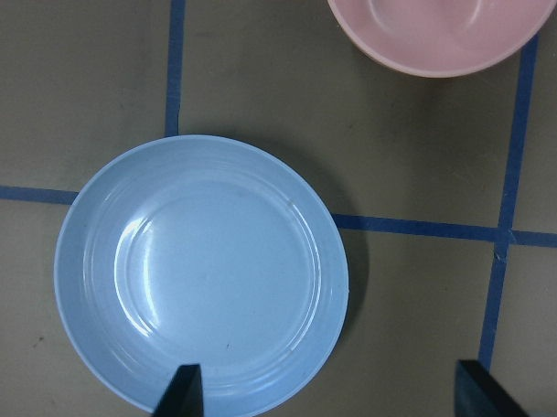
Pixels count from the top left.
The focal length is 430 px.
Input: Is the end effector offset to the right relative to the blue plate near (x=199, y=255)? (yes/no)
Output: Yes.
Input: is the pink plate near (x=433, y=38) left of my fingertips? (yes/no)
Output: No.
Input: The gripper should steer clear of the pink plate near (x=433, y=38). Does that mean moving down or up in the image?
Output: Down.
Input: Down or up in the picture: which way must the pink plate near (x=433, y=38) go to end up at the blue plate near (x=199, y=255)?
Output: Down.
